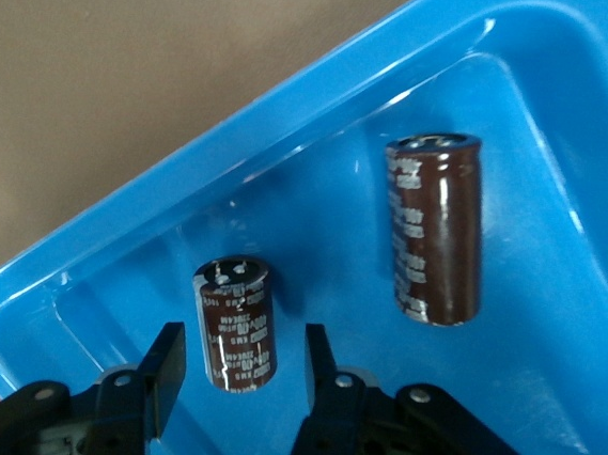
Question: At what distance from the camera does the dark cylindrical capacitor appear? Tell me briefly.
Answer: The range from the camera to the dark cylindrical capacitor is 14.8 centimetres.

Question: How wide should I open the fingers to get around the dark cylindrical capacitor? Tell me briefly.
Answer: Side to side, the width of the dark cylindrical capacitor is about 2.7 centimetres.

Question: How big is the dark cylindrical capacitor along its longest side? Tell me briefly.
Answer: In real life, the dark cylindrical capacitor is about 5.1 centimetres long.

